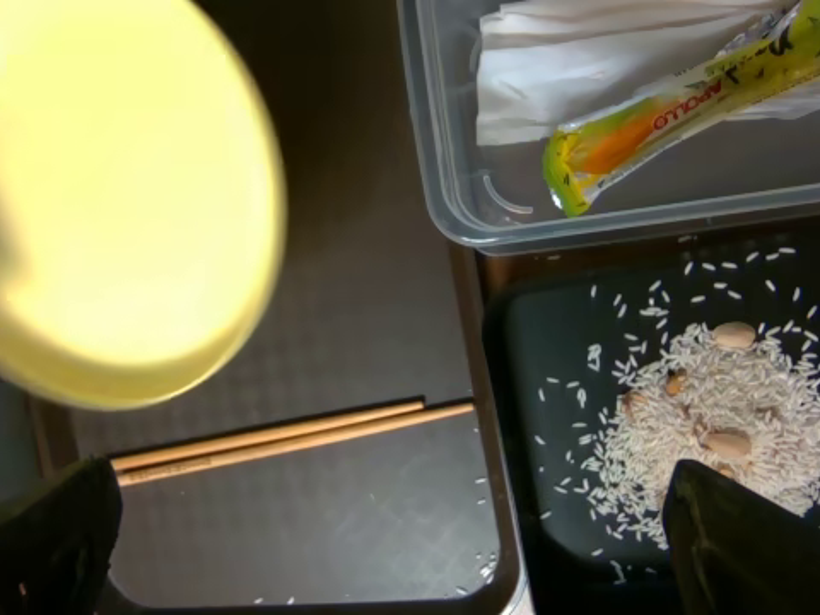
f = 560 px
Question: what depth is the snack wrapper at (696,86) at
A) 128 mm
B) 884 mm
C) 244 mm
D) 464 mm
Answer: C

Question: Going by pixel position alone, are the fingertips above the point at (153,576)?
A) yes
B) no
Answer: A

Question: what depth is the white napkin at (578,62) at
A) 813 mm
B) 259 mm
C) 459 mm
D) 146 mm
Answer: B

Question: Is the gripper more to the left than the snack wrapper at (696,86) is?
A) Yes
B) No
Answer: A

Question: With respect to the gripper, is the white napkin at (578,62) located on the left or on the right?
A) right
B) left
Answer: A

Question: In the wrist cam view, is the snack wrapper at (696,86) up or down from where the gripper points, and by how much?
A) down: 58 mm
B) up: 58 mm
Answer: B

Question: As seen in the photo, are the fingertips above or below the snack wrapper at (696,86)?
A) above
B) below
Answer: B

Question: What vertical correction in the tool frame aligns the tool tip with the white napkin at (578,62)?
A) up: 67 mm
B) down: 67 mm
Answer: A

